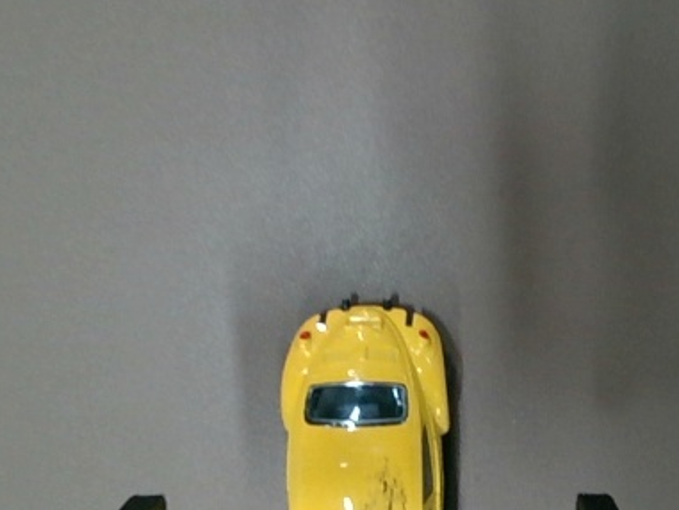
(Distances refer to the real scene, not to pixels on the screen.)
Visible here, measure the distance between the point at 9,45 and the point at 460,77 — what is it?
4.91 inches

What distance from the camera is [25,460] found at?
21.4cm

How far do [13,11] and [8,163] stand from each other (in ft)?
0.136

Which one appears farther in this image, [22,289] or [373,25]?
[22,289]

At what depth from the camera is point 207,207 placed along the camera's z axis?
0.195 meters

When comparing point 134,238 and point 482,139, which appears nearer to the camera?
point 482,139

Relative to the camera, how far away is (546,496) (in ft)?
0.612

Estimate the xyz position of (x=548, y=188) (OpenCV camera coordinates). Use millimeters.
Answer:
(55, -18, 177)

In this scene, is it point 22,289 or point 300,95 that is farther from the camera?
point 22,289

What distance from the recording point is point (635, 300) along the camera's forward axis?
17.6cm

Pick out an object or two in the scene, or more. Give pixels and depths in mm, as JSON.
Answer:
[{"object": "car", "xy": [368, 500], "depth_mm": 173}]

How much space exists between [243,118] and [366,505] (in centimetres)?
10.6

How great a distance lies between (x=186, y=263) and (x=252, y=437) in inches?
2.07

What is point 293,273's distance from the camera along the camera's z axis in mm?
193

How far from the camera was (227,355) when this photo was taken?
0.199 m

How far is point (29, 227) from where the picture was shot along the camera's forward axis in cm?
20.5

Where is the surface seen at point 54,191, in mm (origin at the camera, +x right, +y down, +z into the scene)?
(-79, -18, 203)

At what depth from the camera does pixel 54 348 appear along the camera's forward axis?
208 millimetres
